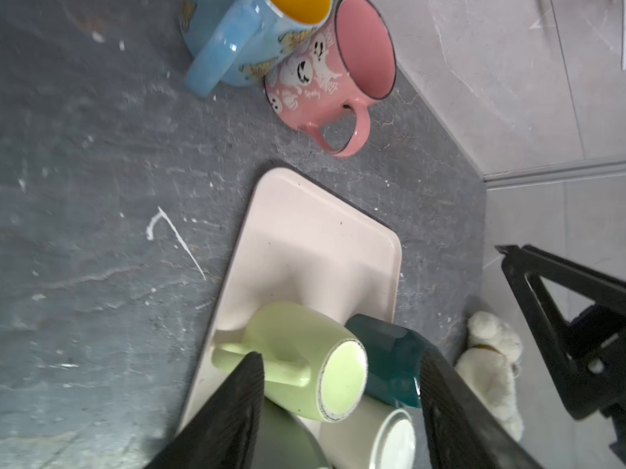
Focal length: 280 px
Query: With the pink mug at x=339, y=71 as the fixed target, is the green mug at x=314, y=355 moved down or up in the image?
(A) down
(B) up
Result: (B)
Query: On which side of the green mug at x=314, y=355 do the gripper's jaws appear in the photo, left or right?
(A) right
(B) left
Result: (A)
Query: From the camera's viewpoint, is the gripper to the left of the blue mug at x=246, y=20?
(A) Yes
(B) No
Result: (B)
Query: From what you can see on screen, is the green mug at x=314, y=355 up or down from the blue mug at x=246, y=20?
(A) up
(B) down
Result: (B)
